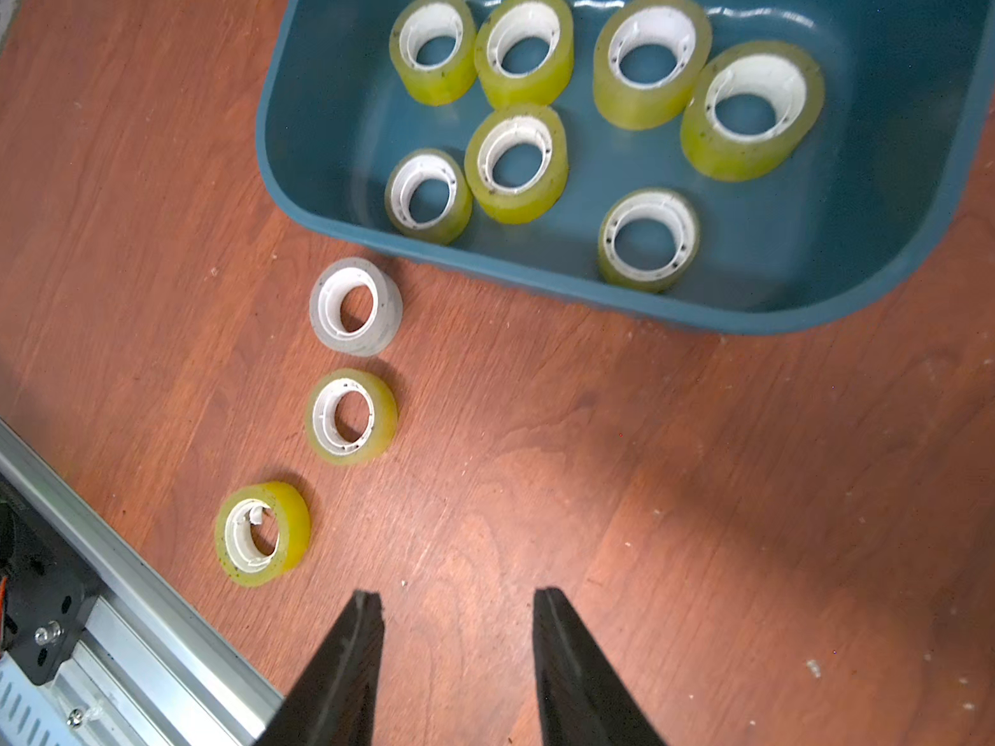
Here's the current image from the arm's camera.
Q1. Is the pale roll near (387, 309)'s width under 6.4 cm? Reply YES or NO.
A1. YES

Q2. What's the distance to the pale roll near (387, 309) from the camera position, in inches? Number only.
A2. 8.6

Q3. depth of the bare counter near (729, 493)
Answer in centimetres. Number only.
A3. 18.2

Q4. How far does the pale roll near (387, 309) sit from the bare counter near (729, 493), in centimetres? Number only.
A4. 17.5

